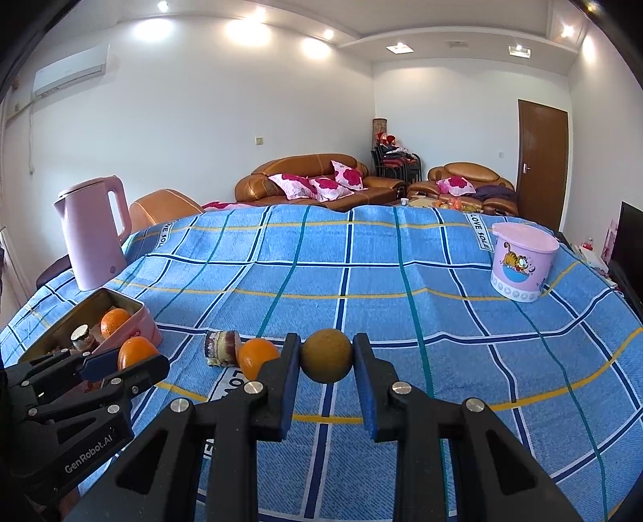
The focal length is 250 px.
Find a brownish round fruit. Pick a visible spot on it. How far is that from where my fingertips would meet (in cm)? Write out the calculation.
Where the fingertips would meet: pixel (326, 344), depth ≈ 12.9 cm
Brownish round fruit: pixel (326, 355), depth ≈ 10.8 cm
Forward = object depth - fingertip depth = 10.8 - 12.9 = -2.1 cm
Right of the fingertips ≈ 0.0 cm
Down from the fingertips ≈ -0.1 cm
Straight-line distance = √(forward² + right² + down²) = √((-2.1)² + 0.0² + (-0.1)²) = 2.1 cm
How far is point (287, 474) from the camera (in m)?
0.119
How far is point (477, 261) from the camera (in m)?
0.335
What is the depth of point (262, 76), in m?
2.123
